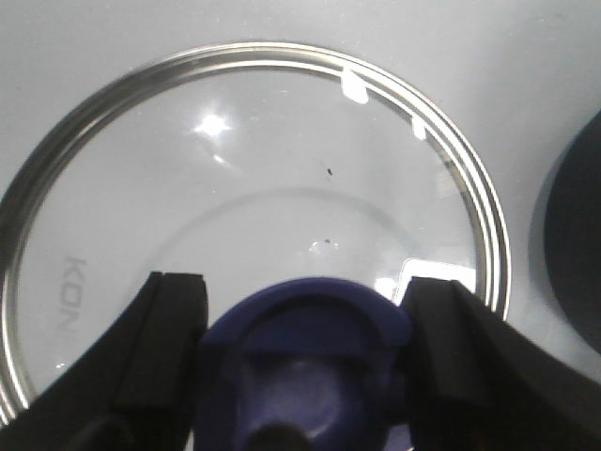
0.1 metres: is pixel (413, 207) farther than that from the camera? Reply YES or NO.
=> YES
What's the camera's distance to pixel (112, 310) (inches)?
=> around 9.0 inches
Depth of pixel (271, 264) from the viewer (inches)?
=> around 9.0 inches
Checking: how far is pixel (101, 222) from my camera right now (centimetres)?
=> around 22.4 centimetres
